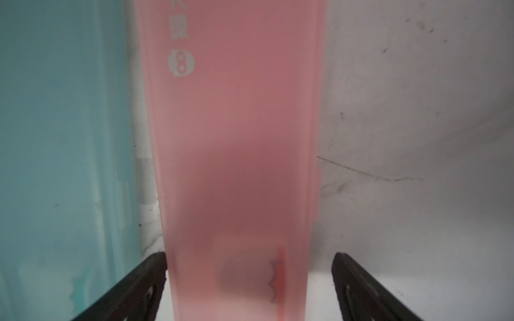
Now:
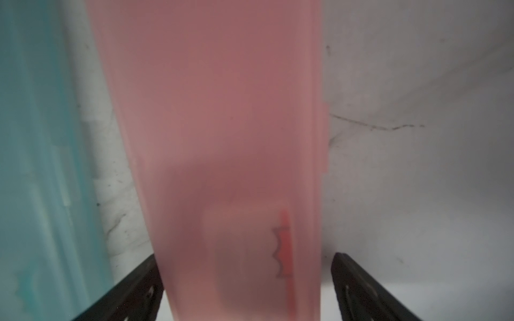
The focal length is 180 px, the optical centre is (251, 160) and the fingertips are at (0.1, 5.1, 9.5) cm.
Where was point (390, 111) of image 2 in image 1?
[393, 166]
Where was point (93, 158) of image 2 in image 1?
[141, 187]
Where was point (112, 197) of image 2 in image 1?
[152, 219]
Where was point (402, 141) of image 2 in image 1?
[403, 190]
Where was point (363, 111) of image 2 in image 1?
[369, 164]
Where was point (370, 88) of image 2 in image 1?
[375, 147]
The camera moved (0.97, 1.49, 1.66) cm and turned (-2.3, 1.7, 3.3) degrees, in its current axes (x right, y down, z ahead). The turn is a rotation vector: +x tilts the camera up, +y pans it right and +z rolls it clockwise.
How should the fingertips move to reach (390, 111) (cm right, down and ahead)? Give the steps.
Match in image 1: (393, 166)
Lens distortion: small, but non-square pixels can throw off triangulation
Depth by eye ≈ 7.9 cm
Right of the camera = (x - centre x) · depth / focal length = (390 - 251) · 7.9 / 180 = 6.1 cm
Down from the camera = (y - centre y) · depth / focal length = (111 - 160) · 7.9 / 180 = -2.2 cm
From the fingertips = (right, down, depth) - fingertips = (6.1, -2.2, 7.9) - (0.1, 5.1, 9.5) = (6.0, -7.3, -1.6) cm
If I closed now, would that point be between the fingertips? no
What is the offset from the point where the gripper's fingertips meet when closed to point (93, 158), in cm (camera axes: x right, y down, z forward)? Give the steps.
Match in image 1: (141, 187)
Lens distortion: small
With the camera's turn undone = (141, 187) rotated by (2.3, -1.7, -3.3) degrees = (136, 187)
Shift in x = 136 - 93 = 43 px
Pixels from centre = 136 - 251 = -115 px
Depth = (focal length · move right - pixels from centre · move ahead) / shift = (180 · 0.97 - (-115) · 1.66) / 43 = (174.6 - (-190.9)) / 43 = 365.5 / 43 = 8.5 cm
Right of the camera = (x - centre x) · depth / focal length = (93 - 251) · 8.5 / 180 = -7.5 cm
Down from the camera = (y - centre y) · depth / focal length = (158 - 160) · 8.5 / 180 = -0.1 cm
From the fingertips = (right, down, depth) - fingertips = (-7.5, -0.1, 8.5) - (0.1, 5.1, 9.5) = (-7.6, -5.2, -1.0) cm
If I closed now, would that point be between the fingertips? no
